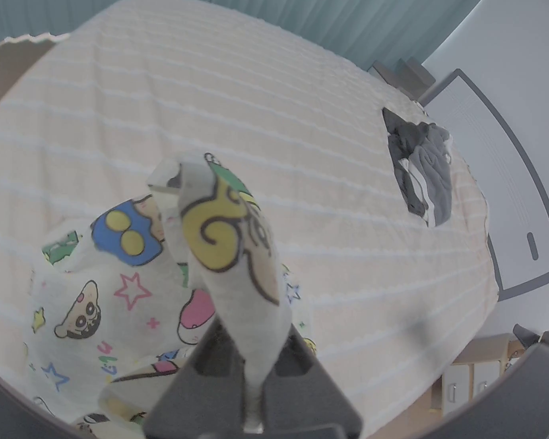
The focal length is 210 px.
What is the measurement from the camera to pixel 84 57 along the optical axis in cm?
24.5

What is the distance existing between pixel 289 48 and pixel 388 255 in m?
0.819

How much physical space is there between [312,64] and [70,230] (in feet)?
2.952

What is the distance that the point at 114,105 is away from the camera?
0.831 ft

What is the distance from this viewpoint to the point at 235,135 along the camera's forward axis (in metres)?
0.350

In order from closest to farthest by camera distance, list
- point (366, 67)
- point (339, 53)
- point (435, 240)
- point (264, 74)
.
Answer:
1. point (264, 74)
2. point (435, 240)
3. point (339, 53)
4. point (366, 67)

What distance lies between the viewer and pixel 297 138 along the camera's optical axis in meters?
0.427

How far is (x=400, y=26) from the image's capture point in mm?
960

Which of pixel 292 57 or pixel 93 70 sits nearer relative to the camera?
pixel 93 70

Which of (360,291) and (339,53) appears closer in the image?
(360,291)

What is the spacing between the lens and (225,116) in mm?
358

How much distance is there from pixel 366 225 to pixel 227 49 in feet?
2.000

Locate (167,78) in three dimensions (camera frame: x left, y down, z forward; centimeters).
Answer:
(22.0, -29.0, 32.7)

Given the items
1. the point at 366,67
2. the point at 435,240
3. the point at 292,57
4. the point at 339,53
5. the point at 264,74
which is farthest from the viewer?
the point at 366,67

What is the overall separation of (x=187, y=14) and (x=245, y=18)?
0.304 m

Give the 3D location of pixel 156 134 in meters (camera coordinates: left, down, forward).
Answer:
(0.187, -0.132, 0.275)

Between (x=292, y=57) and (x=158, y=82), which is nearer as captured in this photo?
(x=158, y=82)

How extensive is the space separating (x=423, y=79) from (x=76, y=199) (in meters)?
2.057

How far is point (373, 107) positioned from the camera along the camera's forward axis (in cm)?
73.5

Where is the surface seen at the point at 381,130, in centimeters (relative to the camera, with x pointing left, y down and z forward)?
(-39.8, -31.1, 66.7)

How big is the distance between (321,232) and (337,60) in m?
1.014

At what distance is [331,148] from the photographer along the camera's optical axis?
469mm

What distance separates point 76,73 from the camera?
0.229m
